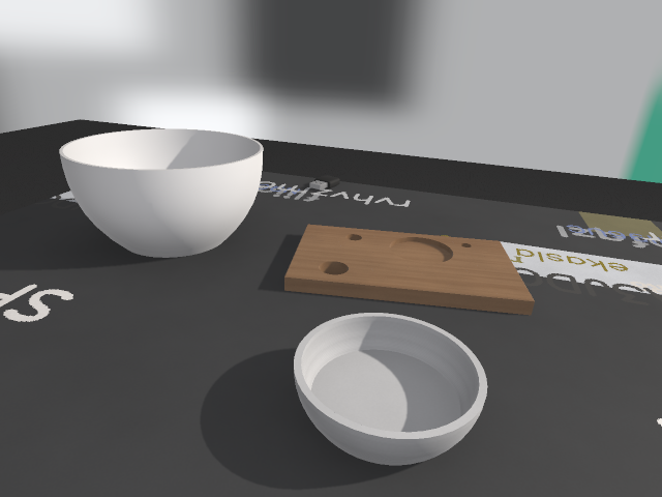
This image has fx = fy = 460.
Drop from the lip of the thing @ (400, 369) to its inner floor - 0.015 m
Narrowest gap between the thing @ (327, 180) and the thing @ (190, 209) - 0.098 m
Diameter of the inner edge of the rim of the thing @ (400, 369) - 0.064 m
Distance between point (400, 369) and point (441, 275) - 0.084 m
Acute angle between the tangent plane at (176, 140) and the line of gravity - 3°
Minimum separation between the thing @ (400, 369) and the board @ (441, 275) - 0.045 m
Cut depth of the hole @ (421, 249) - 0.003 m
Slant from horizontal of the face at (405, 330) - 80°
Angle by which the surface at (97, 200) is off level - 79°
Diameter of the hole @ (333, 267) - 0.017 m
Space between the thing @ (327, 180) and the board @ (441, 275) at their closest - 0.105 m
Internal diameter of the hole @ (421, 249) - 0.040 m
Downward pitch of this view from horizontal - 24°
